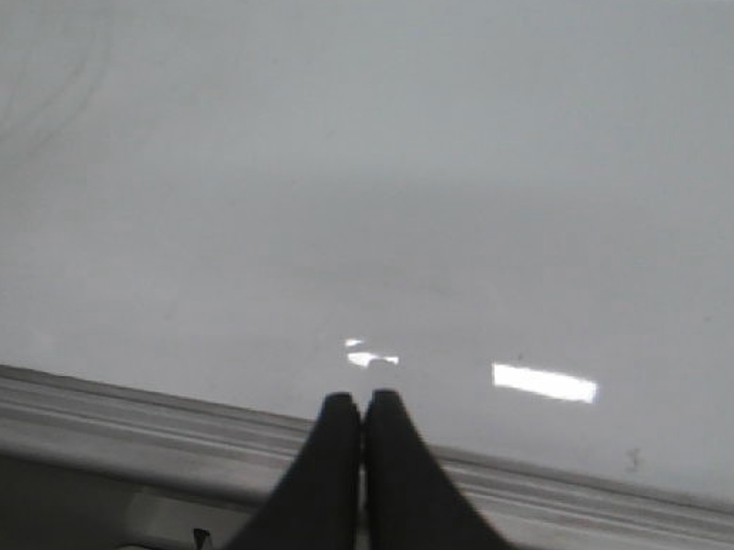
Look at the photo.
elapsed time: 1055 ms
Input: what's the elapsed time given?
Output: The elapsed time is 1055 ms.
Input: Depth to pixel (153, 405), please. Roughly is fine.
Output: About 0.17 m
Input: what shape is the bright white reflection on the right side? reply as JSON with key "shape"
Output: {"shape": "rectangle"}
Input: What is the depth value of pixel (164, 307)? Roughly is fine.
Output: About 0.17 m
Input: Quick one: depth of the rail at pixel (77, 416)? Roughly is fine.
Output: About 0.17 m
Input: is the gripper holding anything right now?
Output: No, there's nothing held in the gripper.
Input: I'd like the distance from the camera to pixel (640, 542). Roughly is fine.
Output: About 0.16 m
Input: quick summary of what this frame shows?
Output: A dark two-finger gripper pointed at a glossy, mostly empty pale grey surface with a metallic edge running along the bottom.
